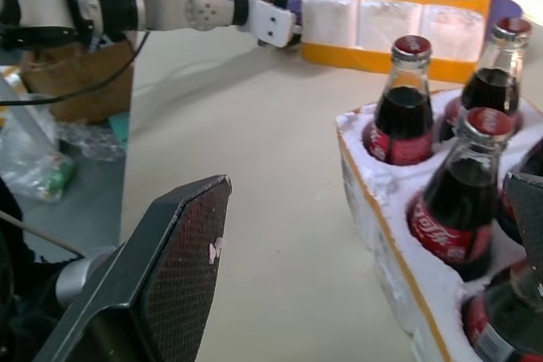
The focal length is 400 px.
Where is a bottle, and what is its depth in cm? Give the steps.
Location: (451, 216)
Opposite edges: (428, 186), (498, 198)
Span in pixels = √((498 - 428)² + (198 - 186)²) = 71 px
Actual span ≈ 4.2 cm
Depth = focal length · actual span / span in pixels = 400 · 4.2 / 71 = 23.7 cm
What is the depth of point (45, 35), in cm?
39.4
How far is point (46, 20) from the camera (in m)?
0.389
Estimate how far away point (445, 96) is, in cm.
35.8
